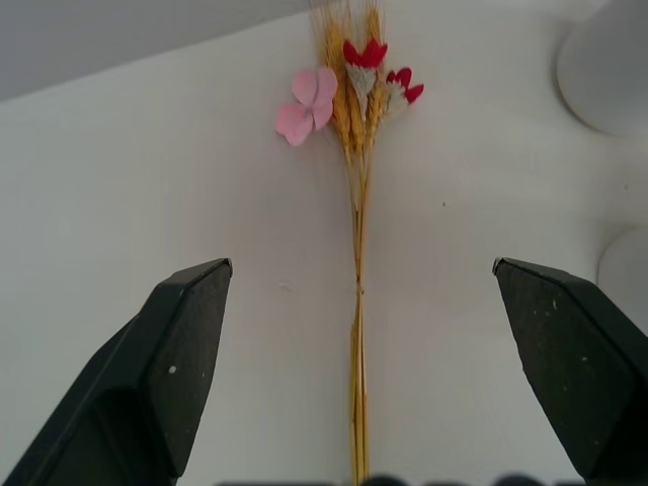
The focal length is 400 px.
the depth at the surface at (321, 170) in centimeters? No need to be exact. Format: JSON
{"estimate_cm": 25}

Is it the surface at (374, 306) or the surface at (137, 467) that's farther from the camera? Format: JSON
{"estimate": "surface at (374, 306)"}

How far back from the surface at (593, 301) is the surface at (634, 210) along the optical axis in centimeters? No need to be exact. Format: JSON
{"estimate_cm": 18}

